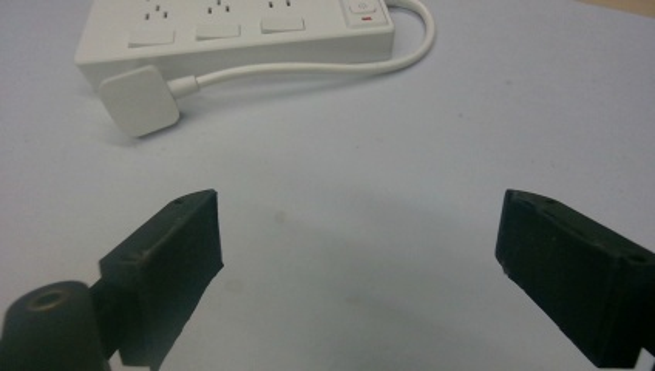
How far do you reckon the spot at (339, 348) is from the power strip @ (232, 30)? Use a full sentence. The real-world distance between the spot at (339, 348) and the power strip @ (232, 30) is approximately 215 mm.
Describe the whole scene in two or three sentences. A white power strip with several outlets and switches lies near the top of a pale, smooth surface, partly cut off by the frame. Its white cord curves around in front of it and ends in a squarish plug on the left. Two dark gripper fingers reach in from the lower left and lower right, with nothing between them.
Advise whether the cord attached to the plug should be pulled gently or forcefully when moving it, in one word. Gently
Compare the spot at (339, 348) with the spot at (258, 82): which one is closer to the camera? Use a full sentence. Measured from the camera, the closer of the spot at (339, 348) and the spot at (258, 82) is the spot at (339, 348).
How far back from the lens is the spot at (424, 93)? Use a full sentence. Along the camera's viewing axis, the spot at (424, 93) is 231 mm out.
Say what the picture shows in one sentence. The picture shows a white power strip with its cord and plug resting on a light surface, seen between the two dark fingers of an open gripper.
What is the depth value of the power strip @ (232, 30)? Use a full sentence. As far as I can tell, the power strip @ (232, 30) is 237 mm from the camera.
